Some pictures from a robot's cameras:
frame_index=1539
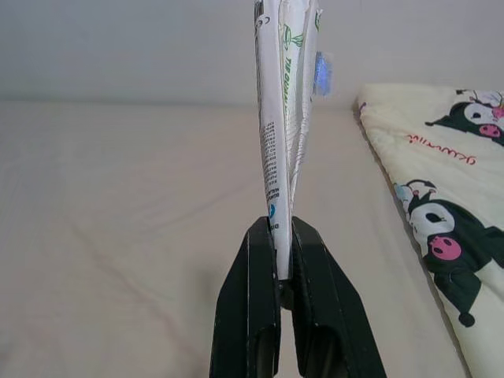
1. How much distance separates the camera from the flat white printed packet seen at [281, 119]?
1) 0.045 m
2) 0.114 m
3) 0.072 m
2
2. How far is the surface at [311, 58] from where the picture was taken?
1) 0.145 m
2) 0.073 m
1
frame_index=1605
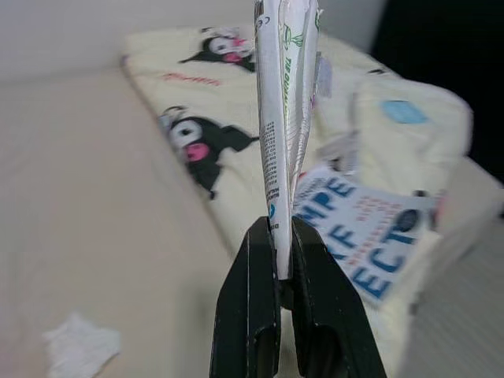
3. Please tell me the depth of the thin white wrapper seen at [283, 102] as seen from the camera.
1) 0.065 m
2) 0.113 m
2
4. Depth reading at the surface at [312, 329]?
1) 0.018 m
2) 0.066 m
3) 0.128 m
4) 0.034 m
2
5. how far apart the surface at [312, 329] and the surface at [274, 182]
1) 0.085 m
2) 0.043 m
2
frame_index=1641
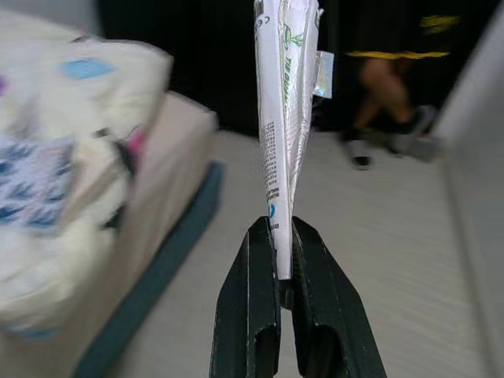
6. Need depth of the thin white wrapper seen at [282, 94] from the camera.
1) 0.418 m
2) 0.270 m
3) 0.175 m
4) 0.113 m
4
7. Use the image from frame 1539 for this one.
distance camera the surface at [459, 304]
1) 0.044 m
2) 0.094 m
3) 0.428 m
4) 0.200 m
3
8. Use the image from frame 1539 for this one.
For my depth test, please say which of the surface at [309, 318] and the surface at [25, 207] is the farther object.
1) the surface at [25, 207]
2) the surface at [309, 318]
1
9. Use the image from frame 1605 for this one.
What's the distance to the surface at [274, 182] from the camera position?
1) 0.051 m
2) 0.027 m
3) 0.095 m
3
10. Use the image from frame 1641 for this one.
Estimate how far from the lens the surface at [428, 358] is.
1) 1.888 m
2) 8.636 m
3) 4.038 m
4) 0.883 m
4
